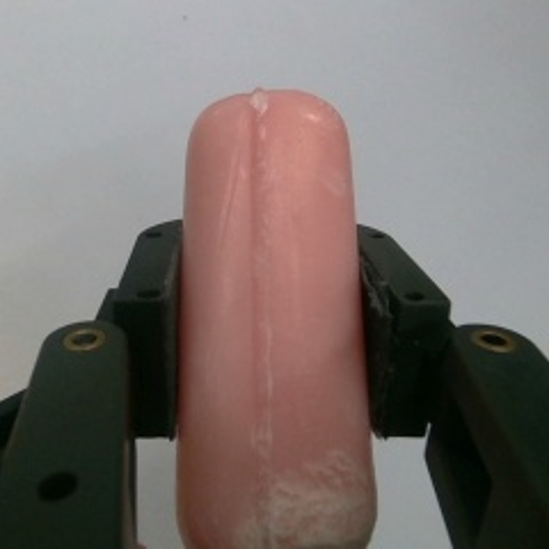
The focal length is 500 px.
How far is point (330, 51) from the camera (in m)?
0.305
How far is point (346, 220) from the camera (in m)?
0.091
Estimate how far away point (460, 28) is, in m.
0.334
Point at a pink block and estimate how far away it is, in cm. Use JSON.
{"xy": [277, 490], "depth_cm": 7.3}
